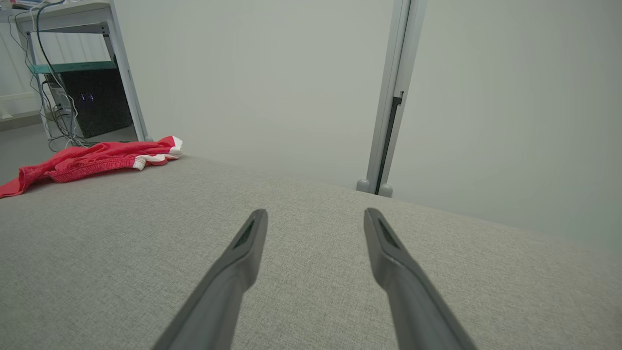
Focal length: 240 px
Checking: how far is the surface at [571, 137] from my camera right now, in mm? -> About 491 mm.
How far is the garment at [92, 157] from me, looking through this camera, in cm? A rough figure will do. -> It's 41 cm away.
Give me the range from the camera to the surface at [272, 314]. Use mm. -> Its depth is about 206 mm.
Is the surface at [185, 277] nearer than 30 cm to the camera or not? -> yes
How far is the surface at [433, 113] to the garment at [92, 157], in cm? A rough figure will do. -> That's roughly 72 cm.
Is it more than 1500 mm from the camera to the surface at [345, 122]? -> no
